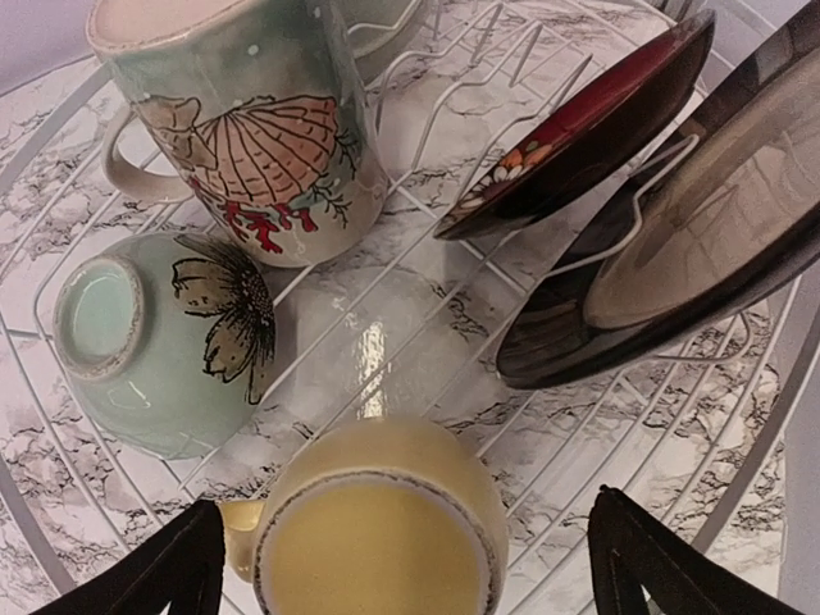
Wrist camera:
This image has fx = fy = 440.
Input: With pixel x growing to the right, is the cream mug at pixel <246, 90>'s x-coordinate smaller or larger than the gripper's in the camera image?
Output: smaller
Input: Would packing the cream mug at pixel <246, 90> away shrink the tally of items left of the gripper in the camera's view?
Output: yes
